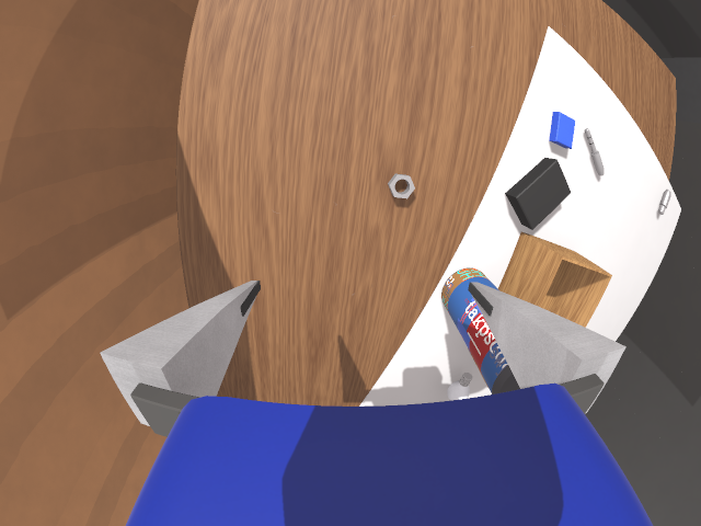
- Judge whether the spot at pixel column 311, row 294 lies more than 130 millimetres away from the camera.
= yes
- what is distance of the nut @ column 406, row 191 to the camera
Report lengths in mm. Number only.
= 225
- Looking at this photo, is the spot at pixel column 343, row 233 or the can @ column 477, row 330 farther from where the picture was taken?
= spot at pixel column 343, row 233
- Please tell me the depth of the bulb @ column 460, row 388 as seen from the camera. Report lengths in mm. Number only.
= 308
